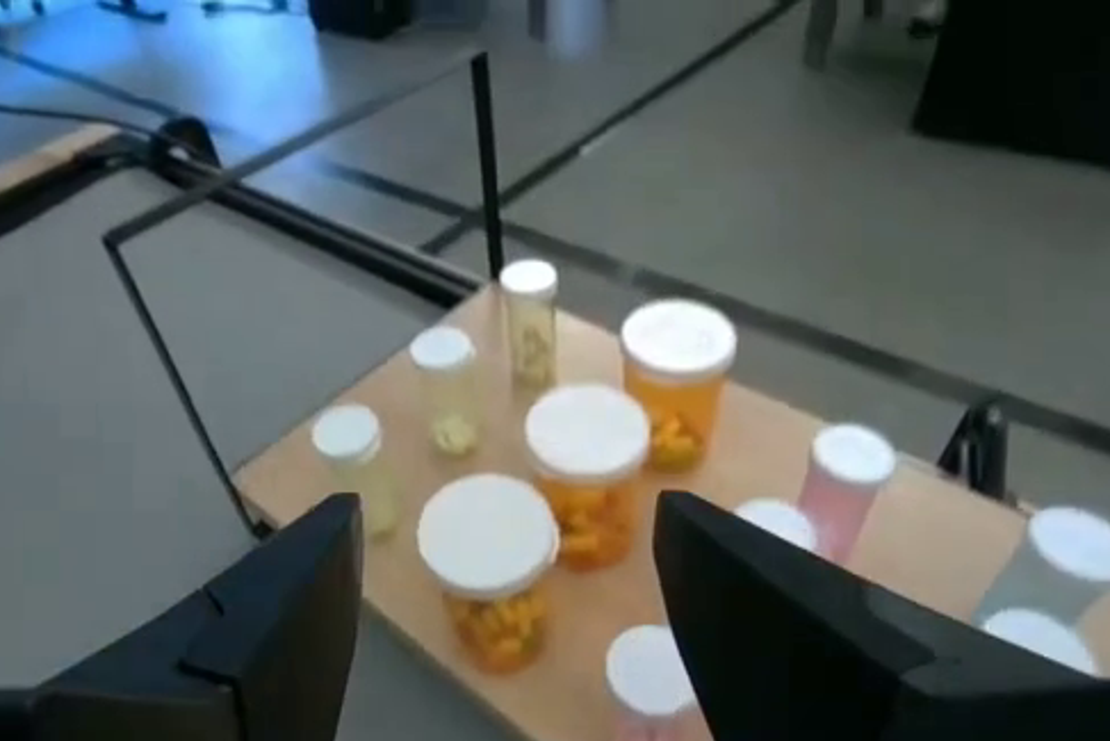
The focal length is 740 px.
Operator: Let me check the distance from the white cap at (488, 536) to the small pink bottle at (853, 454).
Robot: 5.0 in
